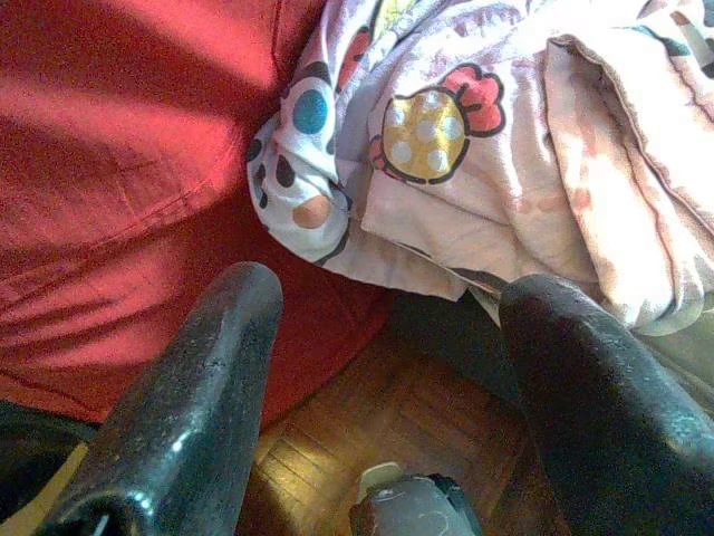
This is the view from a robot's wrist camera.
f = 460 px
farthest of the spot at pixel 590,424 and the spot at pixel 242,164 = spot at pixel 242,164
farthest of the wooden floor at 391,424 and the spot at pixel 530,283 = wooden floor at 391,424
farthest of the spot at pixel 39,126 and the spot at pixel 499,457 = spot at pixel 499,457
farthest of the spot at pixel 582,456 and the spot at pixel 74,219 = spot at pixel 74,219
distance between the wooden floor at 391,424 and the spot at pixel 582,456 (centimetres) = 61
